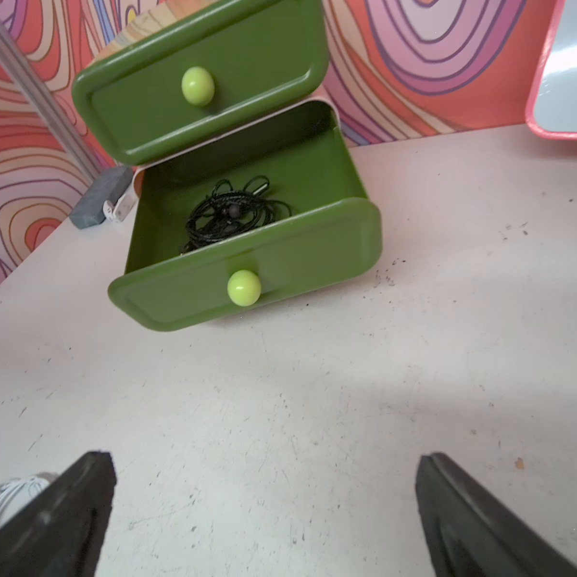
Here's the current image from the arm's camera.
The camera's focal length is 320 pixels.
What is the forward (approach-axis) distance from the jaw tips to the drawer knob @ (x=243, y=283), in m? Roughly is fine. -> About 0.15 metres.
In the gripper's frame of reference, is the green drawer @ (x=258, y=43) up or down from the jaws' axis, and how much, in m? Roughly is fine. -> The gripper should go 0.13 metres up.
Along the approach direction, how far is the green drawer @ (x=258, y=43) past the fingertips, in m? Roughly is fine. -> About 0.23 metres.
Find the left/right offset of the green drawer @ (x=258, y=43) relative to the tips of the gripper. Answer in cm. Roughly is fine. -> Left by 1 centimetre.
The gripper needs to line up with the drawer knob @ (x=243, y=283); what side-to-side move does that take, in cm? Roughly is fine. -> Left by 2 centimetres.
